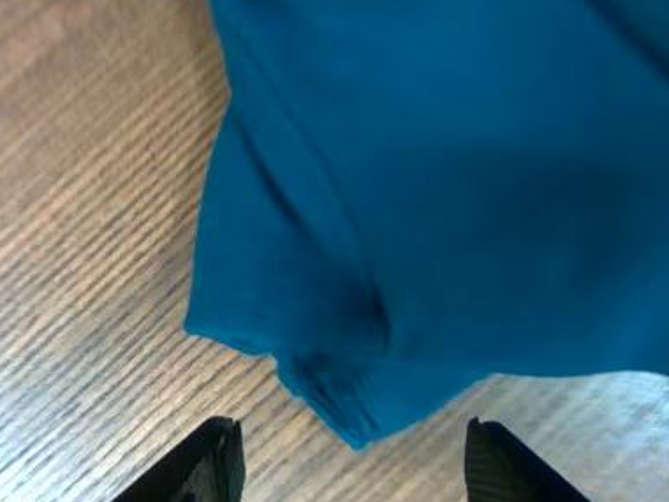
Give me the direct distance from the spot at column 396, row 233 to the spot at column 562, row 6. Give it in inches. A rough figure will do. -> It comes to 3 in.
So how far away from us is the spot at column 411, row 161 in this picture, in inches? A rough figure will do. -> I'd say 5 in.
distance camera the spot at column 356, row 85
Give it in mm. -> Estimated at 131 mm.
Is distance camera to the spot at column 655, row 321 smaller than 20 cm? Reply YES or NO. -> YES
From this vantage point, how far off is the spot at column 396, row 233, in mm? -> About 134 mm from the camera.
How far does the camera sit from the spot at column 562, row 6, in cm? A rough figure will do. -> That's 13 cm.
